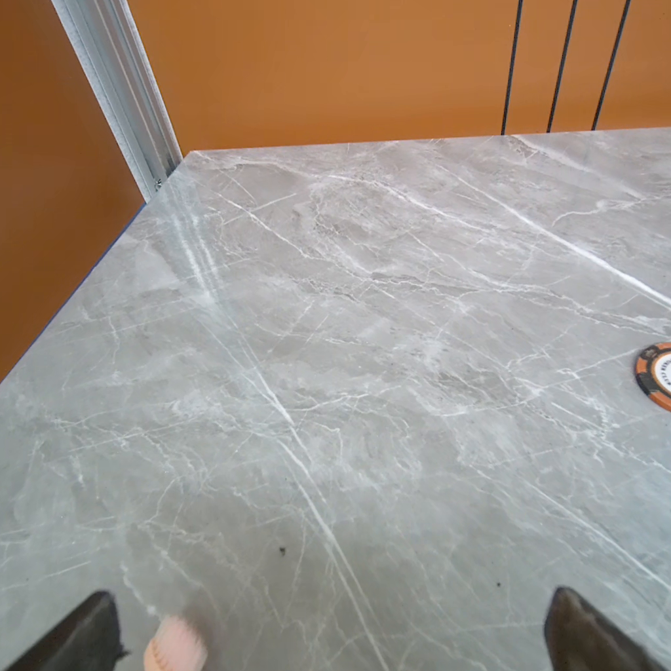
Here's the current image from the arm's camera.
[request] What's the left/right, up/down, in/out move that gets the jaws onto the toothbrush at (175, 656)?
[reply] Left 5.2 centimetres, down 5.7 centimetres and forward 2.6 centimetres.
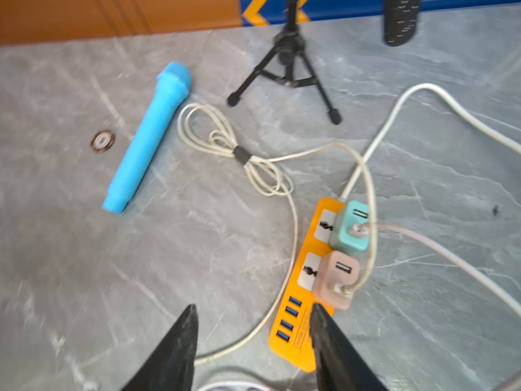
[request] What's the left/right, up/down, in/out move that gets the jaws onto the blue microphone at (173, 79)?
[reply] Left 12.6 centimetres, up 8.1 centimetres and forward 30.5 centimetres.
